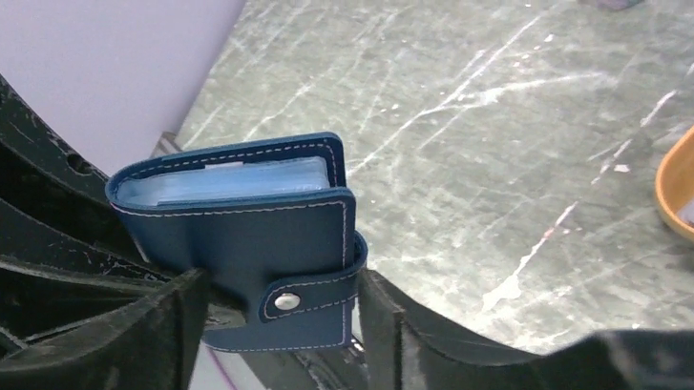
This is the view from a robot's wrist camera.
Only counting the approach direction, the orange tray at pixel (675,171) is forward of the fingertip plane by 12.0 cm.
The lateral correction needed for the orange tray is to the right.
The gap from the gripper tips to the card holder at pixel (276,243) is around 2.4 cm.
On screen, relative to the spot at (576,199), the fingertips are lower.
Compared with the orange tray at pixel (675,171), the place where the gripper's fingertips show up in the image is lower.
